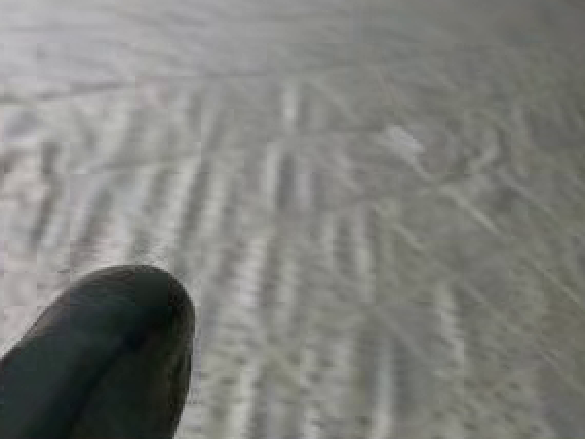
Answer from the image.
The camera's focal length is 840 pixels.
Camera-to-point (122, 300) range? The depth at point (122, 300) is 0.089 meters.
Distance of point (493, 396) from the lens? The z-distance from the camera to point (493, 396) is 0.557 meters.
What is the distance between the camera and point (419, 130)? Measured from the camera, point (419, 130) is 0.815 meters away.
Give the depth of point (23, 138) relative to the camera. The range from the camera to point (23, 138) is 0.622 meters.
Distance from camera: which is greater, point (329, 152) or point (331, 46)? Of point (329, 152) and point (331, 46), the camera is farther from point (331, 46).
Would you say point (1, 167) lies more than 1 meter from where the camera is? nope
